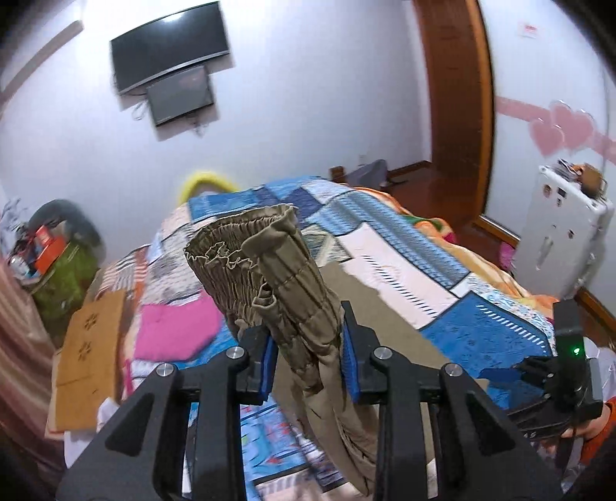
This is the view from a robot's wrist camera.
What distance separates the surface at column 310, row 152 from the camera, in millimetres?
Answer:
Around 1644 millimetres
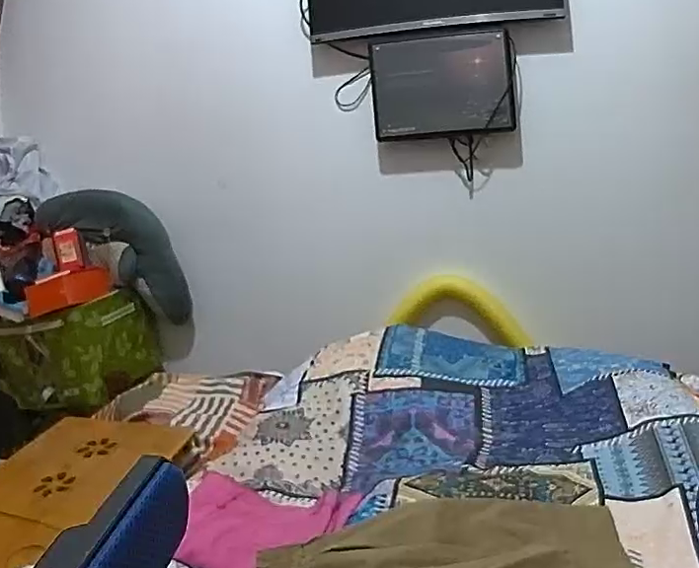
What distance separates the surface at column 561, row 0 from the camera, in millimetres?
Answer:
Around 1465 millimetres
